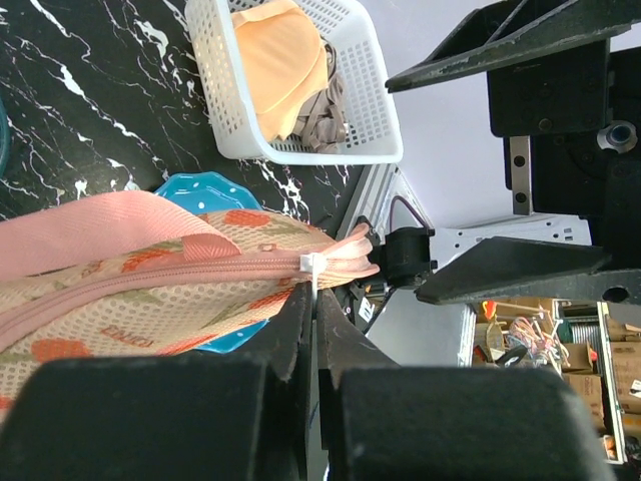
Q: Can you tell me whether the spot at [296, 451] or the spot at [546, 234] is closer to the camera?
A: spot at [296, 451]
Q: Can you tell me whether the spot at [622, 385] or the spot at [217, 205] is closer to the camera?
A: spot at [217, 205]
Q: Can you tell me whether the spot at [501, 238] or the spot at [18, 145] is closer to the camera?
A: spot at [501, 238]
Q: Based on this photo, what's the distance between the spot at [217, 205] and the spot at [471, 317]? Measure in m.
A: 0.854
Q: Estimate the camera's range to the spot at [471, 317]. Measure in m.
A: 1.073
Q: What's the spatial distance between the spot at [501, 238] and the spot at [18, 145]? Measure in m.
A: 0.372
